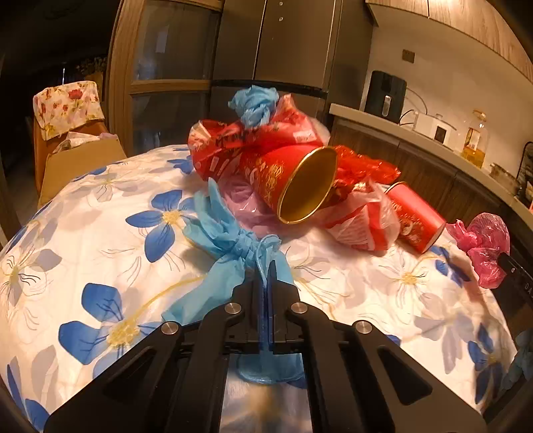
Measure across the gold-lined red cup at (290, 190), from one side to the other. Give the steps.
Actual size ≈ 7.1 cm
Opposite edges: (286, 146), (293, 223)
Apparent size = √((293 - 286)² + (223 - 146)²) = 77 px
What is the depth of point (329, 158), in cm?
18.6
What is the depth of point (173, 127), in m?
1.072
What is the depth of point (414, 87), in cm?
85.3
